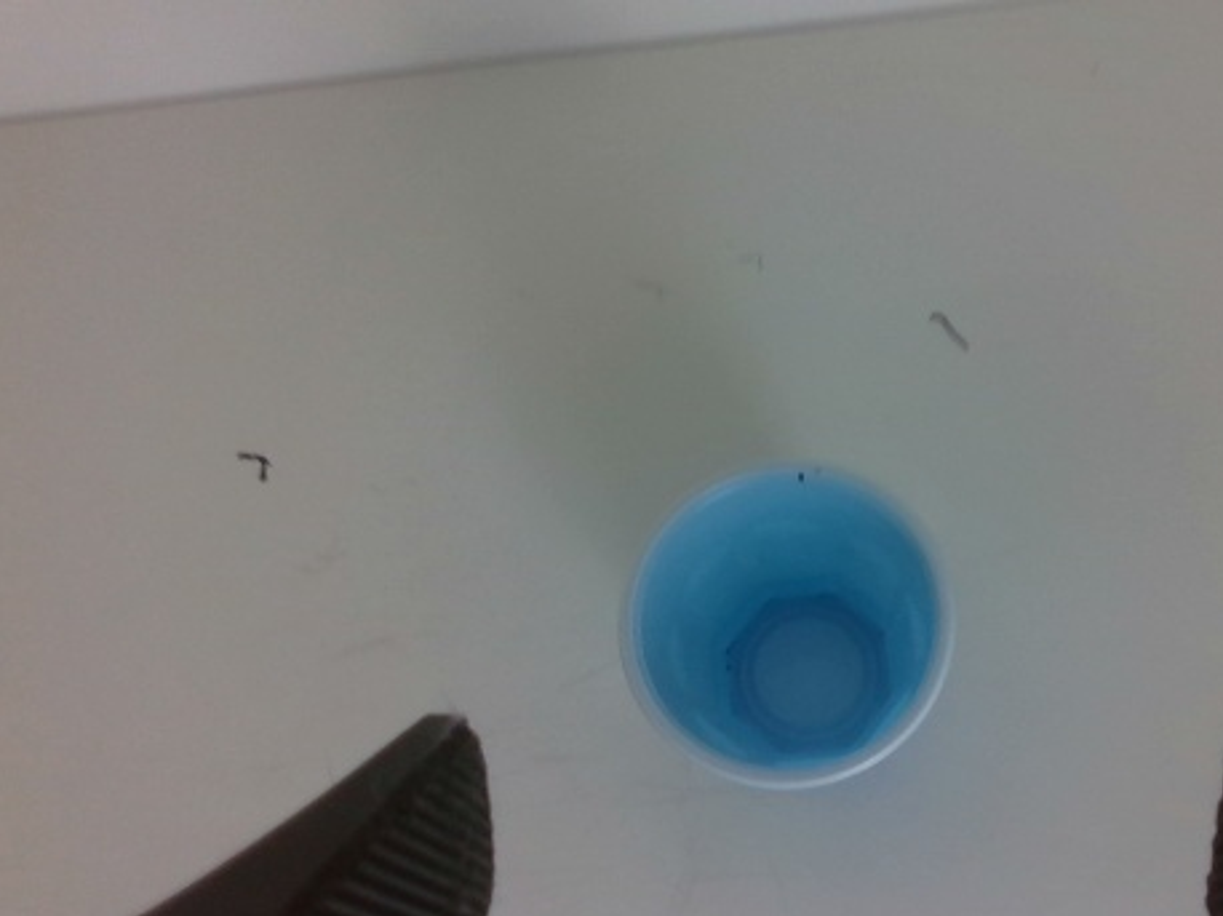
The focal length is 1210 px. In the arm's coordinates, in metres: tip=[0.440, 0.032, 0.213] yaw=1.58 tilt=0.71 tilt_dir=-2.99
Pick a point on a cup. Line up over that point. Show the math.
Cup: pixel (791, 628)
Going straight down, the gripper lands at: (912, 877)
Error right in the picture ≈ -0.031 m
Error up in the picture ≈ 0.064 m
Picture right, in the arm's axes = (cos(yaw), sin(yaw)) = (cos(1.58), sin(1.58)) = (-0.009, 1.000)
Picture up, in the arm's axes = (-sin(yaw), cos(yaw)) = (-1.000, -0.009)
Move = error right × picture right + error up × picture up = -0.031 × (-0.009, 1.000) + 0.064 × (-1.000, -0.009) = (-0.064, -0.032) m
New position = tip + move = (0.440, 0.032) + (-0.064, -0.032) = (0.376, 0.000) m
Distance to move = √((-0.064)² + (-0.032)²) = 0.072 m
Lined up to begin with (within 0.02 m)? 0.072 ≥ 0.02, so no
